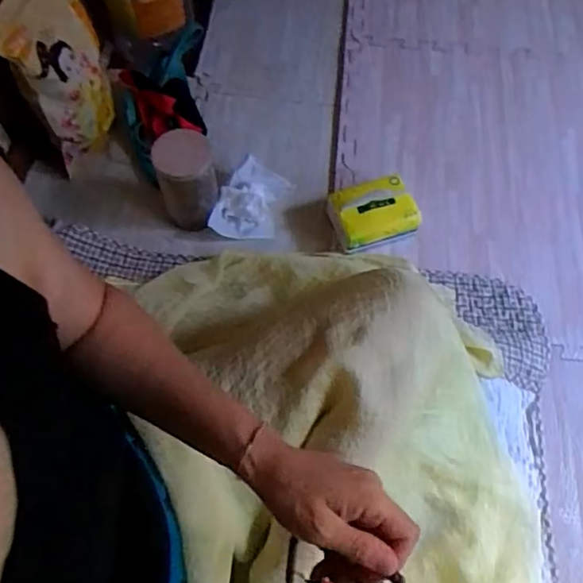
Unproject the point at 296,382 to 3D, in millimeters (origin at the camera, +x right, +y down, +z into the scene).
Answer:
(5, 90, 565)

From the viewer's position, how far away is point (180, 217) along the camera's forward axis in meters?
0.854

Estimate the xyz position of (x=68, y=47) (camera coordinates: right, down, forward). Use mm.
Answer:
(-313, -343, 799)

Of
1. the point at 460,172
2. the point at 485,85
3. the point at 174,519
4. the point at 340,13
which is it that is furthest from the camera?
the point at 340,13

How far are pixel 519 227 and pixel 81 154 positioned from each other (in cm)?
71.2

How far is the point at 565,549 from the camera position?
27.66 inches

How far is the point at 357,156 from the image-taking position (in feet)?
3.172

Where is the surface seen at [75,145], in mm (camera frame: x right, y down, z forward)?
(-339, -228, 892)

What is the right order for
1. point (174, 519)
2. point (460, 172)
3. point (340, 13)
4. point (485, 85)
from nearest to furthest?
point (174, 519), point (460, 172), point (485, 85), point (340, 13)

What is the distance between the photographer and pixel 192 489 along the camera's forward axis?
1.803 feet

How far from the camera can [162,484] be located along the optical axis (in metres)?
0.549

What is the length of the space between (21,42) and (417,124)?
620 mm

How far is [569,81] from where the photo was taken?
103.7cm

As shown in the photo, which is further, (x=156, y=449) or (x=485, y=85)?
(x=485, y=85)

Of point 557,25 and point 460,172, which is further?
point 557,25

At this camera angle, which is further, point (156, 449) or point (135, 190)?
point (135, 190)

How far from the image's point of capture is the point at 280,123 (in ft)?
3.287

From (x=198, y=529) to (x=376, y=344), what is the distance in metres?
0.243

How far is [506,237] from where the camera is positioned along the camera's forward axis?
2.894 ft

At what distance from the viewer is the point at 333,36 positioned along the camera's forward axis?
1111mm

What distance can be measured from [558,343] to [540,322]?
38mm

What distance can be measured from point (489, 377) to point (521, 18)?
2.465 feet

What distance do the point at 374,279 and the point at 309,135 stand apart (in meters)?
0.472
